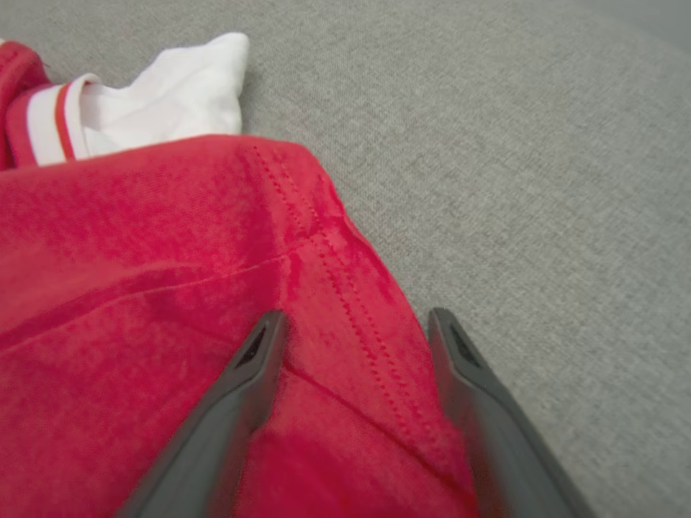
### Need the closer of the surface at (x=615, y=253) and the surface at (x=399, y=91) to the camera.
The surface at (x=615, y=253)

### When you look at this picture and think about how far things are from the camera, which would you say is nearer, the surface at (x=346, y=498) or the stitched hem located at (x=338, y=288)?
The surface at (x=346, y=498)

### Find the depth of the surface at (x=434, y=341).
3.7 in

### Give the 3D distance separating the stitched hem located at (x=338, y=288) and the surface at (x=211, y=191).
1.8 in

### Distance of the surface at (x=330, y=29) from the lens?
7.0 in

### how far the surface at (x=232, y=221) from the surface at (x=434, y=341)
2.6 in

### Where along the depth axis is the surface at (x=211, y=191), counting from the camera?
4.2 in

